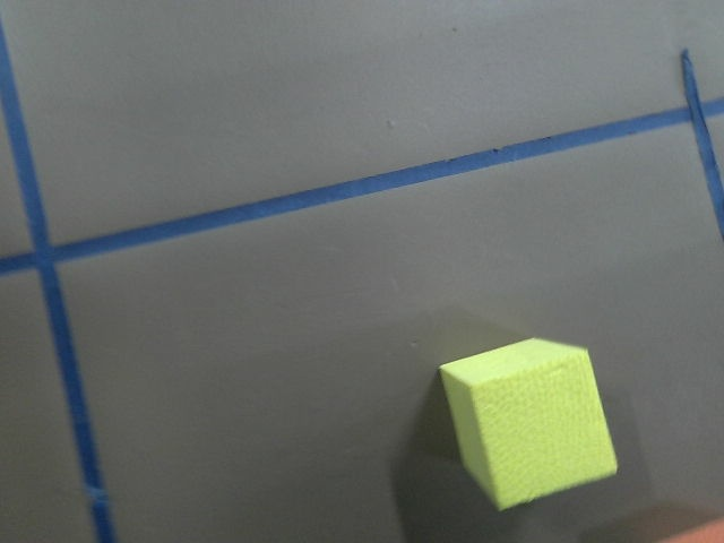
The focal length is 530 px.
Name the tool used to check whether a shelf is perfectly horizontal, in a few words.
A spirit level
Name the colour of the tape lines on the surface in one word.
Blue
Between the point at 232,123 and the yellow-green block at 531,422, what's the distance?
roughly 8.9 in
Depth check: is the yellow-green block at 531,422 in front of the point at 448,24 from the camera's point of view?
yes
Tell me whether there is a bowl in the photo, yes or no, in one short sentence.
No, there is no bowl in the photo.
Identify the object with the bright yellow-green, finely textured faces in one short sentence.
It is a cube-shaped block.
